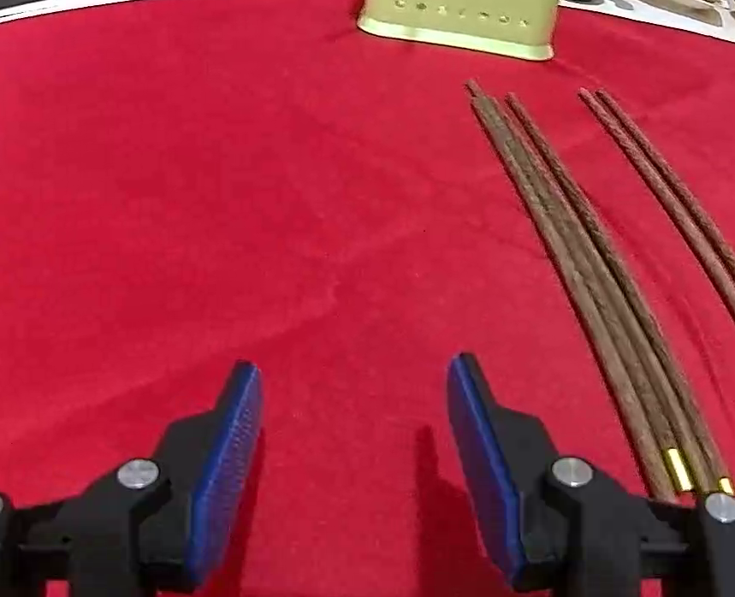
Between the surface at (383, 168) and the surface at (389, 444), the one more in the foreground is the surface at (389, 444).
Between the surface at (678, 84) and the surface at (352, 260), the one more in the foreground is the surface at (352, 260).
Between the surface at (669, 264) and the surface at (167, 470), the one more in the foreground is the surface at (167, 470).
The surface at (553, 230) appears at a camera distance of 21.3 cm.
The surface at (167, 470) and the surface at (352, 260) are 13.0 cm apart.
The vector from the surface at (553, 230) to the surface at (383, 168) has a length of 8.1 cm.
